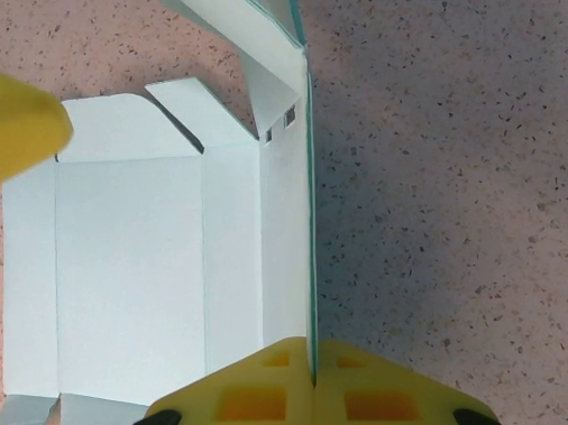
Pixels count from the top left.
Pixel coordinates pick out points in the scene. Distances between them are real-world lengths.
The spot at <145, 360> from the spot at <207, 331>, distance? A rough figure will do.
Answer:
Approx. 0.04m.
At what distance from the camera does the spot at <503, 247> appear? A rough figure will do.
Answer:
Approx. 0.22m.
Compute the norm of the vector from the spot at <203, 36> to the spot at <109, 239>. A rough figure will do.
Answer:
Approx. 0.14m.
Work out how far the spot at <207, 331> is from the camera's viewpoint. A rough figure will do.
Answer:
Approx. 0.25m.
Depth to the spot at <213, 359>, please. A rough figure will do.
Answer:
Approx. 0.25m.
Report the depth value at the spot at <203, 36>. A rough figure will do.
Answer:
Approx. 0.27m.
